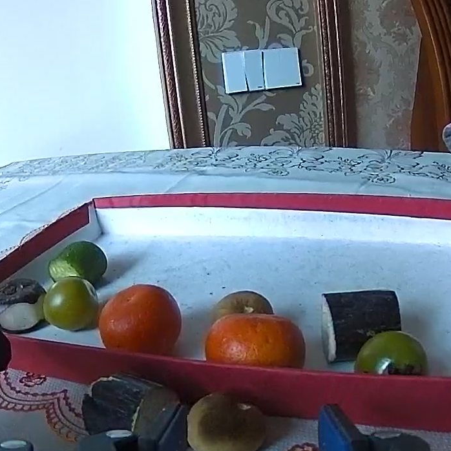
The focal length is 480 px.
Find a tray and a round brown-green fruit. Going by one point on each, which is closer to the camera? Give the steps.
Tray: at (289, 246), depth ~ 35.0 cm
Round brown-green fruit: at (397, 354), depth ~ 19.1 cm
Comparison: 19.1 < 35.0
Closer to the camera: round brown-green fruit
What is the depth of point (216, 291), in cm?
31.1
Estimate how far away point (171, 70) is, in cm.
89.1
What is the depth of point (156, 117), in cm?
96.1
